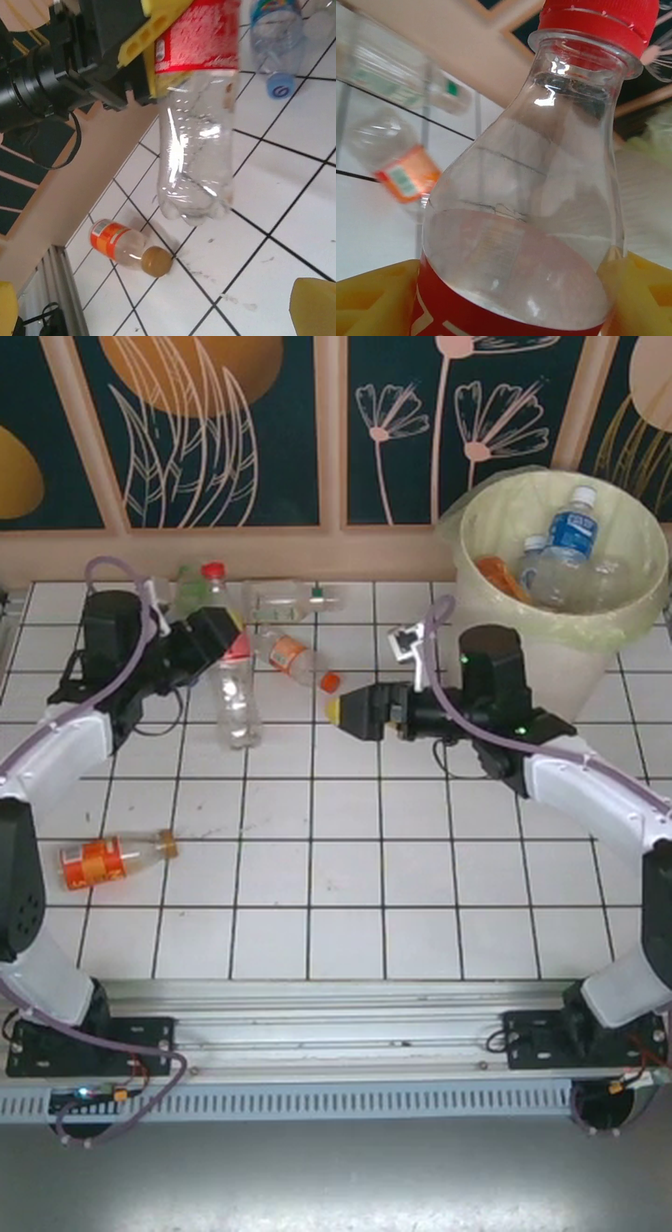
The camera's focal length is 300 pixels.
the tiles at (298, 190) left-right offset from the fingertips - 0.166 meters right
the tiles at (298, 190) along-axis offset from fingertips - 0.226 meters
